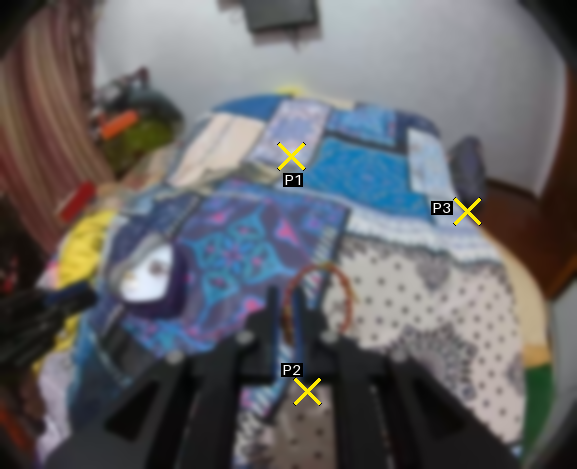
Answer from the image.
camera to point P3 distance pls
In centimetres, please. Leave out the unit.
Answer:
94.3
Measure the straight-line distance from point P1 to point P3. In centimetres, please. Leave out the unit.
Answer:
114.5
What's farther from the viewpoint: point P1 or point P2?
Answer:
point P1
